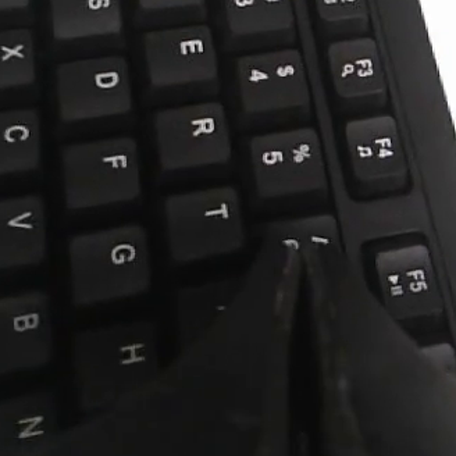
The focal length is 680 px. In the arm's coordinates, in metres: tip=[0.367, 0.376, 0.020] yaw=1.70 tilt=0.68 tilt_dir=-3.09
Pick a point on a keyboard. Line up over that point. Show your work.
Keyboard: pixel (141, 53)
Going straight down, the gripper lands at: (294, 333)
Offset right in the image ≈ -0.034 m
Offset up in the image ≈ 0.058 m
Image right, in the arm's axes = (cos(yaw), sin(yaw)) = (cos(1.70), sin(1.70)) = (-0.129, 0.992)
Image up, in the arm's axes = (-sin(yaw), cos(yaw)) = (-0.992, -0.129)
Move = offset right * image right + offset up * image up = -0.034 * (-0.129, 0.992) + 0.058 * (-0.992, -0.129) = (-0.053, -0.041) m
Target = tip + move = (0.367, 0.376) + (-0.053, -0.041) = (0.314, 0.335) m
Distance to move = sqrt((-0.053)^2 + (-0.041)^2) = 0.067 m
Lined up already (within 0.02 m)? 0.067 >= 0.02, so no
